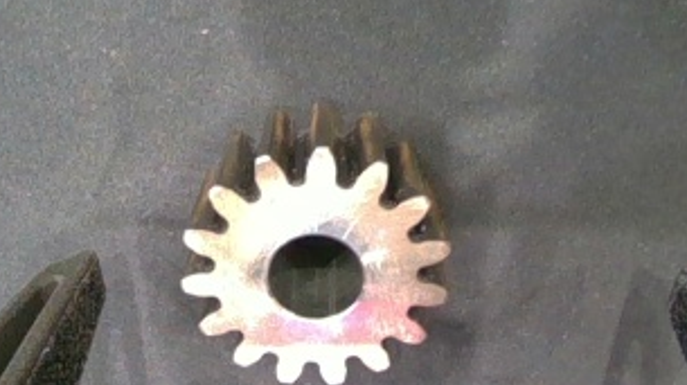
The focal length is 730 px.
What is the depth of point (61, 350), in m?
0.109
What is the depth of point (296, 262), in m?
0.121
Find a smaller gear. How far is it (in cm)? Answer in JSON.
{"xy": [318, 215], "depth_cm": 10.9}
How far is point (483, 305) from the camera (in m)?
0.146
